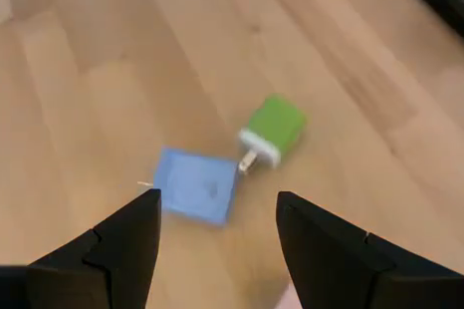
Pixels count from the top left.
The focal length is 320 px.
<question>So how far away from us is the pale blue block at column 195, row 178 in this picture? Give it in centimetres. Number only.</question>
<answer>22.4</answer>
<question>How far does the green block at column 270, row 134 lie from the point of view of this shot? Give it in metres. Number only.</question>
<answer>0.216</answer>
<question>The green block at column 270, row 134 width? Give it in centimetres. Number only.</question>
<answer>3.4</answer>
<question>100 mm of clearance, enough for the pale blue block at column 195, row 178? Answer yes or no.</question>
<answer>Yes.</answer>
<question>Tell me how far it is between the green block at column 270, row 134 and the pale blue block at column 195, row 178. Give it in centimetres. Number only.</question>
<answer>5.9</answer>
